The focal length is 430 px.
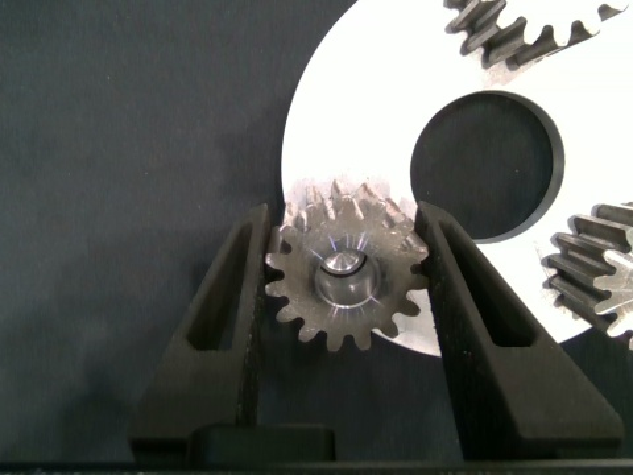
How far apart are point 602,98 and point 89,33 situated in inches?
6.82

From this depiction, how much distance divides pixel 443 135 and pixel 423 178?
16 millimetres

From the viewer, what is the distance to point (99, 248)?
16.4 cm

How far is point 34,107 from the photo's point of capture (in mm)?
154

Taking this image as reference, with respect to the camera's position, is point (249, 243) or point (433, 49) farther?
point (433, 49)

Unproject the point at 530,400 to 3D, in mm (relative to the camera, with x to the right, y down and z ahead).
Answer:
(33, 25, 68)

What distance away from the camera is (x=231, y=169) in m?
0.155

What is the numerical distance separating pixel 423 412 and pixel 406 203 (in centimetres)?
8.5

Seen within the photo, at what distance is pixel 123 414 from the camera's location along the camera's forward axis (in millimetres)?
178

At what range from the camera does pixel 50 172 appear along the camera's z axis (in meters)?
0.159

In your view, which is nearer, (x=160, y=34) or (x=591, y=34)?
(x=591, y=34)

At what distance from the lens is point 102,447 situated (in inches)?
7.14

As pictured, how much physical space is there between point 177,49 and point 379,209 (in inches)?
3.85

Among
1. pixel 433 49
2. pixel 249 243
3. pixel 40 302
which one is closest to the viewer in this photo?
pixel 249 243

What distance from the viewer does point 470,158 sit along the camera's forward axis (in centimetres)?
15.0

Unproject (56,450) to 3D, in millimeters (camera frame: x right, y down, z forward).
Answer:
(-115, 94, 183)

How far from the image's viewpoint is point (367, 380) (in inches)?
6.70

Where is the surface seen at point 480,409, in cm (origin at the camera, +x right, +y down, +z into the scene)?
(2.9, 3.1, 7.8)

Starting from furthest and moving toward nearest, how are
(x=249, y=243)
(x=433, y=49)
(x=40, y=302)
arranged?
(x=40, y=302) > (x=433, y=49) > (x=249, y=243)

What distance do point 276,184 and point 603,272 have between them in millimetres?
105

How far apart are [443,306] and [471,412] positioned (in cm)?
2.4

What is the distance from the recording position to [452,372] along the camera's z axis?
0.306 feet
